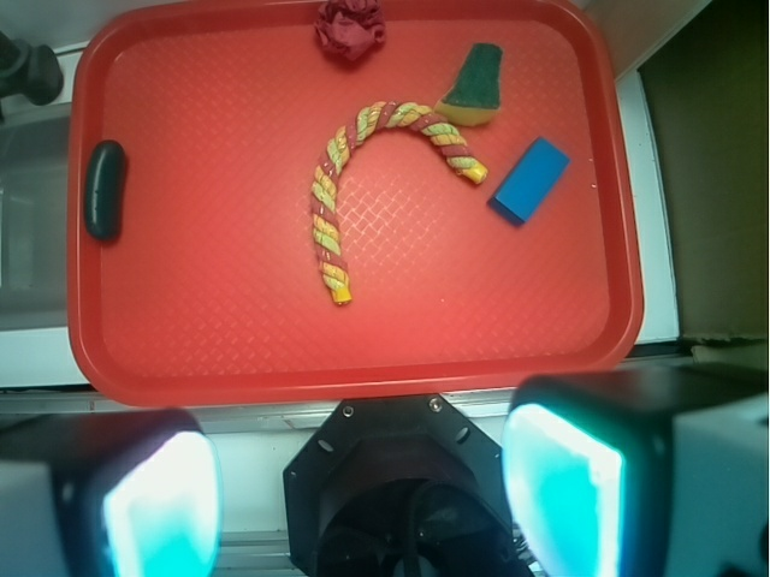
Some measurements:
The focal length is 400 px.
What is the depth value of the crumpled red cloth? Tell me briefly. -> 27 cm, roughly.
What is the depth value of the green sponge? Tell me briefly. -> 27 cm, roughly.
What is the depth value of the plain blue block? Tell me briefly. -> 28 cm, roughly.
What is the depth value of the red tray? Tell me briefly. -> 28 cm, roughly.
I'm about to grab the plain blue block. How wide is it? Tell me briefly. -> Roughly 3 cm.
The length of the plain blue block is what? Answer in a sentence. -> I'd say 7 cm.
How far off is the green sponge near column 473, row 85 from the plain blue block near column 529, row 180? Tell me briefly. -> 8 cm or so.
